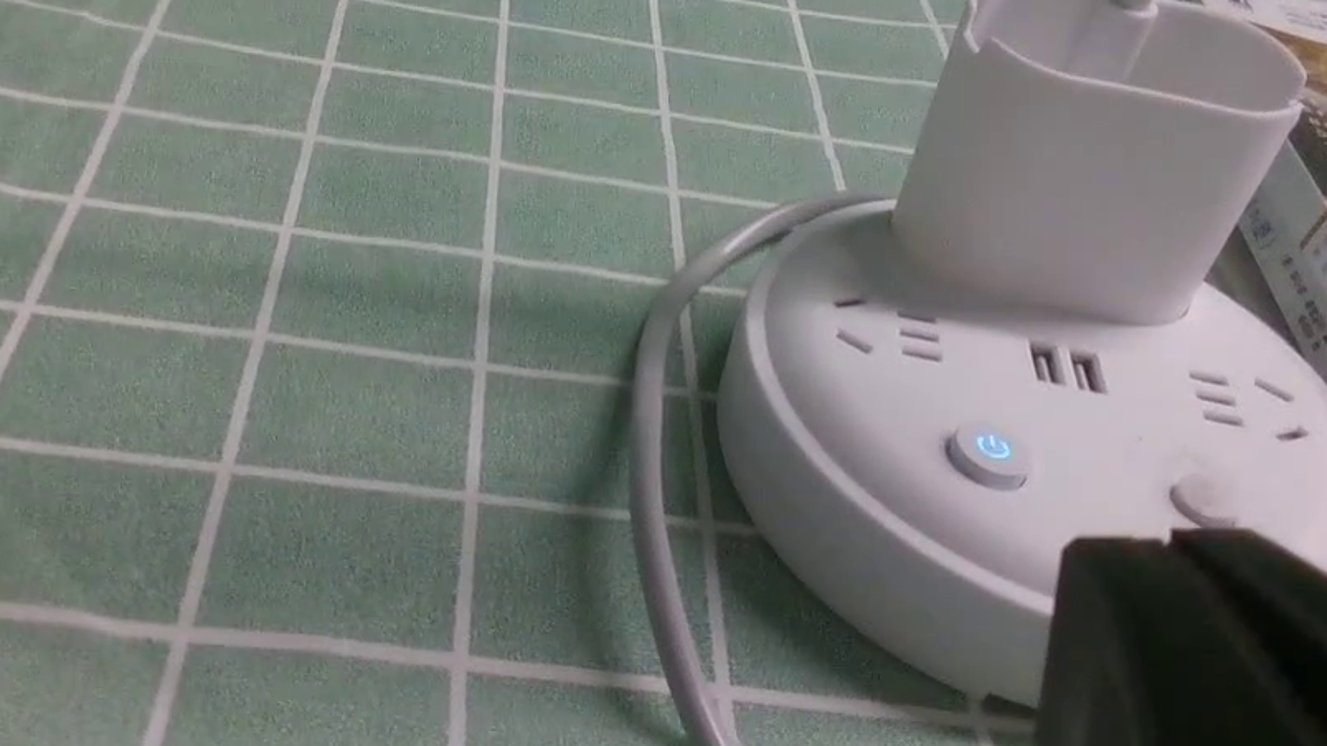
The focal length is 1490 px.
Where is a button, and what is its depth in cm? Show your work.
Location: (986, 454)
Edge pixels: (951, 437), (1027, 475)
Apparent size = sqrt((1027 - 951)^2 + (475 - 437)^2) = 85 px
Physical size: about 1.5 cm
Depth = focal length * physical size / apparent size = 1490 * 1.5 / 85 = 26.3 cm
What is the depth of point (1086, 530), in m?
0.27
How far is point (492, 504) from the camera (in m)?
0.30
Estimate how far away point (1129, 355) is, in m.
0.32
